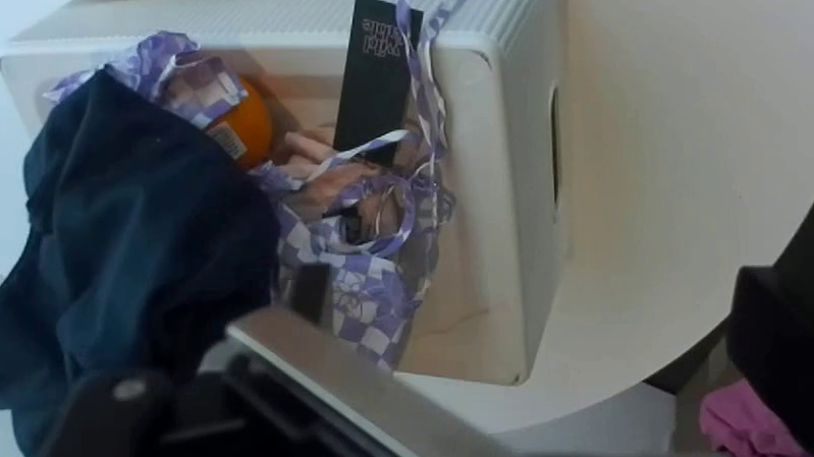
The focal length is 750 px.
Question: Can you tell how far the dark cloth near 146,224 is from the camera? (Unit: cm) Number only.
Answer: 35.3

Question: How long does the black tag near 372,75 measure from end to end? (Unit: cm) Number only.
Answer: 8.0

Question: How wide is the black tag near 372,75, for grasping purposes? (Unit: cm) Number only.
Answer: 3.8

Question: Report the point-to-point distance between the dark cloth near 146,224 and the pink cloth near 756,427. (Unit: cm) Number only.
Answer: 119.9

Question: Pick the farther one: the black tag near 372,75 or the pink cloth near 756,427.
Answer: pink cloth

